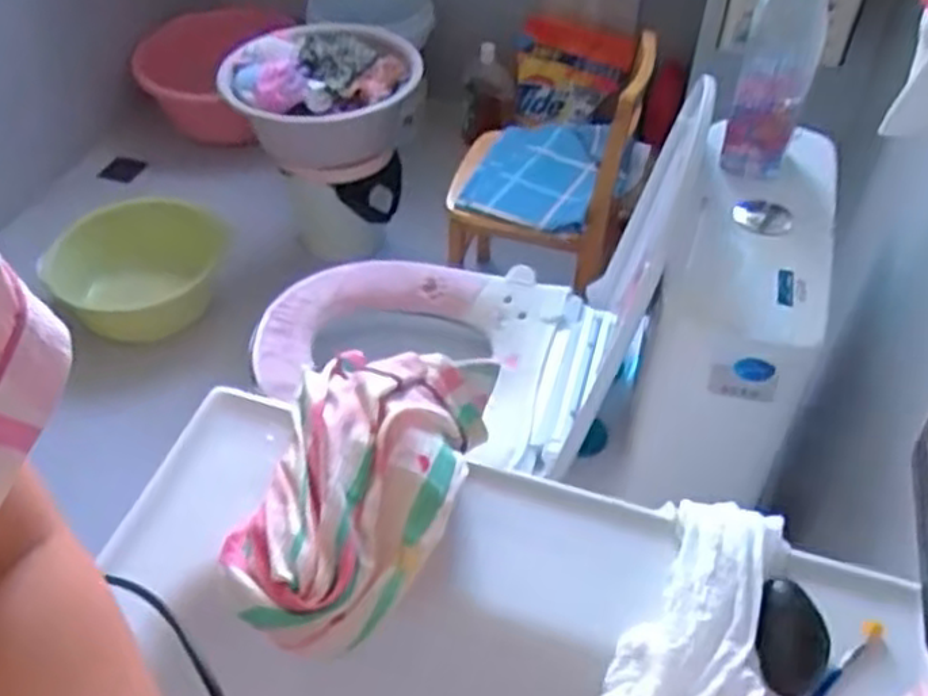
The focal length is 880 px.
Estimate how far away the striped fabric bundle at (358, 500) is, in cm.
53.5
